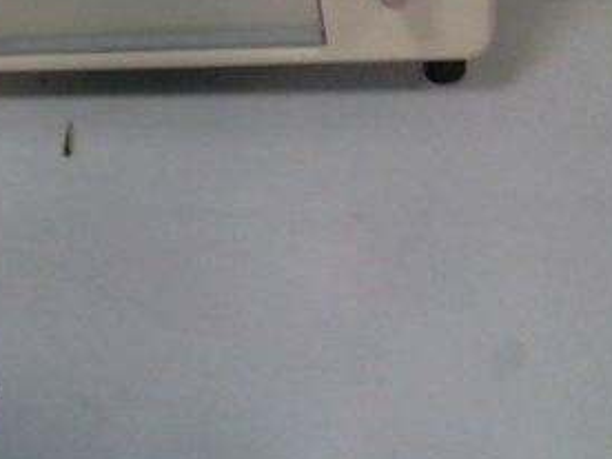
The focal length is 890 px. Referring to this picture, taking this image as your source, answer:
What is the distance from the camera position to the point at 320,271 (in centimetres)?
30.7

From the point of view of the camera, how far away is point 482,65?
0.381 metres

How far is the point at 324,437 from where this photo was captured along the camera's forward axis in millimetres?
260

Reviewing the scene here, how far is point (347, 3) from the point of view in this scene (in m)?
0.328

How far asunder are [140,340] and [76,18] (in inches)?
5.80

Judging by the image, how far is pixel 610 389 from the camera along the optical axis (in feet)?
0.853

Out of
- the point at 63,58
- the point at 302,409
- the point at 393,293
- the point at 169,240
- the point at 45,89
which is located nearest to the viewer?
the point at 302,409

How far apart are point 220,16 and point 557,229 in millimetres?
151

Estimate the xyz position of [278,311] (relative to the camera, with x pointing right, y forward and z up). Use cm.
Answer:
(-1.0, 29.7, -2.7)

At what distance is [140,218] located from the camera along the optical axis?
0.340 m

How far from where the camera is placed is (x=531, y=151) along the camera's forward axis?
337 mm

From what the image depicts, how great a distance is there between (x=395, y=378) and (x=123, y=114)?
0.620 ft

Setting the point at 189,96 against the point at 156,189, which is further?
the point at 189,96

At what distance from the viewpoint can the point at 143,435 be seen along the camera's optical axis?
0.880ft

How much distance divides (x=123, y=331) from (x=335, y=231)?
8.3 cm

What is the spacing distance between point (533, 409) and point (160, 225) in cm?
15.2

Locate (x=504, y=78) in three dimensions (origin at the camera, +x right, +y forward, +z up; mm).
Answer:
(83, 372, 64)

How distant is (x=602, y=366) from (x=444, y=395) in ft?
0.152

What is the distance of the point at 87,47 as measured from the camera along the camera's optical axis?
36.9 cm

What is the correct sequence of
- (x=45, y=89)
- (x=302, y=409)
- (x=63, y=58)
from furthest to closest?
(x=45, y=89) → (x=63, y=58) → (x=302, y=409)

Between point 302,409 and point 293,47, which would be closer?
point 302,409

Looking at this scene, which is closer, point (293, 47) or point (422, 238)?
point (422, 238)

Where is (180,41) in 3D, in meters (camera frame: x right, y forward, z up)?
(-0.052, 0.358, 0.078)
